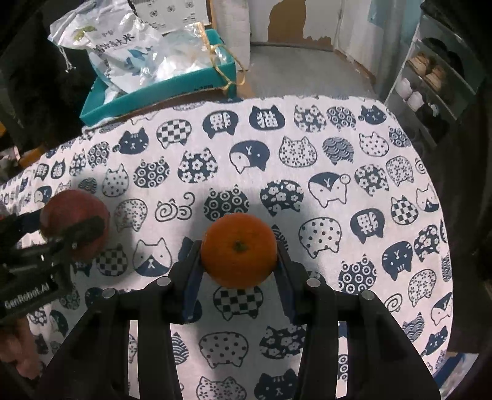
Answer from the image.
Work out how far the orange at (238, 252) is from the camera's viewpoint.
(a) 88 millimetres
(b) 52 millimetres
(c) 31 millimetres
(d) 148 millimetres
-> (a) 88 millimetres
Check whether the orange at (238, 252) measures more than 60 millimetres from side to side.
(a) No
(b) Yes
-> (a) No
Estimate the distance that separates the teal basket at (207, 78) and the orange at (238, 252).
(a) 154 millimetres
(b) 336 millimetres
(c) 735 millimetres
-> (b) 336 millimetres
